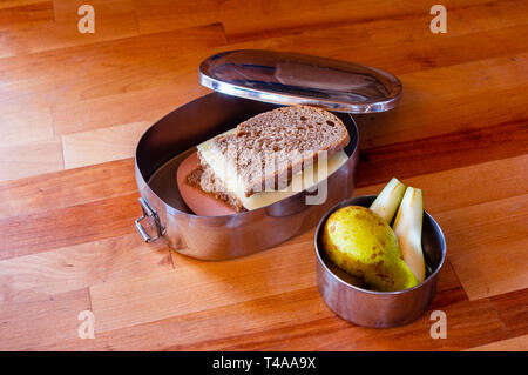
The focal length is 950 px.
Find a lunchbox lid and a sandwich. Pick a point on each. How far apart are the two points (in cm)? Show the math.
Lunchbox lid: at (300, 80), depth ≈ 78.6 cm
Sandwich: at (271, 156), depth ≈ 75.4 cm
Offset across the image ≈ 6.9 cm
Depth offset = 78.6 - 75.4 = 3.2 cm
Total distance = sqrt(offset across the image^2 + depth offset^2) = sqrt(6.9^2 + 3.2^2) = 7.6 cm
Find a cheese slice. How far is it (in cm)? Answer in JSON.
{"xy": [272, 195], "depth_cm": 73.5}
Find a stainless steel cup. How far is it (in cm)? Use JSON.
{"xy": [379, 301], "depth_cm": 66.4}
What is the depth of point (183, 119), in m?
0.81
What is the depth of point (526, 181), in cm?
79.3
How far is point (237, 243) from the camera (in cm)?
72.4
